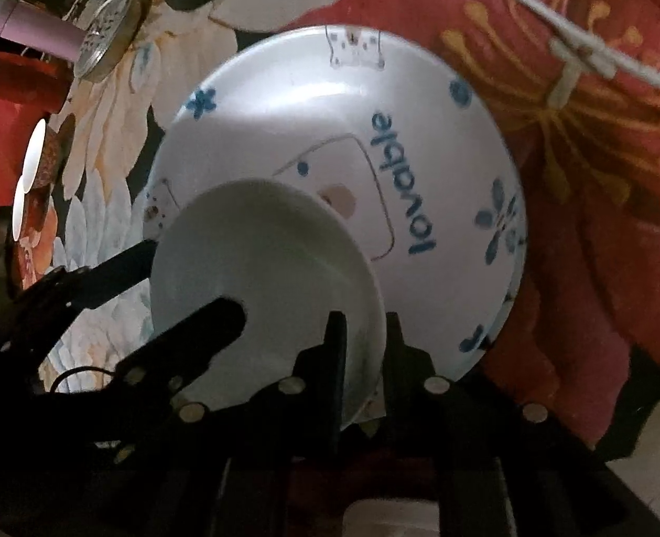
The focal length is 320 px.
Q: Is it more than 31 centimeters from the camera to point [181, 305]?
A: no
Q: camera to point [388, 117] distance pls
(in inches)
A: Maybe 5.6 inches.
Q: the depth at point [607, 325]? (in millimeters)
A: 128 millimeters, roughly.
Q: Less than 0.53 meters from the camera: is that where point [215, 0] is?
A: yes
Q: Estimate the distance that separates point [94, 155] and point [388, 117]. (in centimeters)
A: Just about 35.6 centimeters.
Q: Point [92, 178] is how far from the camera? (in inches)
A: I'd say 11.7 inches.
